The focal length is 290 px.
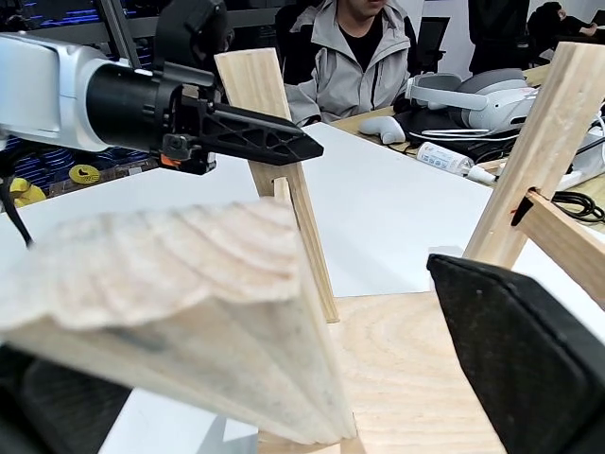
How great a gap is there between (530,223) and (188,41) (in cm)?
23.2

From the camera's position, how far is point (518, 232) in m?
0.189

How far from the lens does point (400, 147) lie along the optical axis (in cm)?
63.3

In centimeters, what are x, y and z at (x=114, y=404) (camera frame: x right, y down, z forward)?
(-4.4, 3.7, 6.7)

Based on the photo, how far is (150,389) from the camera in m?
0.076

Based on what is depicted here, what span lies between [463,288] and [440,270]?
1.2 centimetres

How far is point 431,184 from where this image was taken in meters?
0.491

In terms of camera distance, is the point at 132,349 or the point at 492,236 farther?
the point at 492,236

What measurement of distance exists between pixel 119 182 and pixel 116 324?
0.594m

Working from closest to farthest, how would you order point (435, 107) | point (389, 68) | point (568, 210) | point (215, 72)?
1. point (215, 72)
2. point (568, 210)
3. point (435, 107)
4. point (389, 68)

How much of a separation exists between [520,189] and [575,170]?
0.443 m

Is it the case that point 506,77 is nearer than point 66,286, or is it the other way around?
point 66,286

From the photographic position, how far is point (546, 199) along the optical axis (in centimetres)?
17.9

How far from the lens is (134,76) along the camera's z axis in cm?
17.2

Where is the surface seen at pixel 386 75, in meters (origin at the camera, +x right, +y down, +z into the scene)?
(0.275, -0.554, 0.943)

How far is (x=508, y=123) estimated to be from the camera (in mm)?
548

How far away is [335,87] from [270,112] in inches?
35.36

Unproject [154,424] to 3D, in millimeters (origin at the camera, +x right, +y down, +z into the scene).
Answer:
(-118, 144, 229)

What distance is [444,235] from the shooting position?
1.281 ft

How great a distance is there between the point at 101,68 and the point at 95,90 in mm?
16

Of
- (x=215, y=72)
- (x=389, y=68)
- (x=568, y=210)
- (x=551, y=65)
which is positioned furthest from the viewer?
(x=389, y=68)

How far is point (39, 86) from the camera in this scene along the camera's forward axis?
159mm

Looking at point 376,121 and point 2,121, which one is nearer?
point 2,121
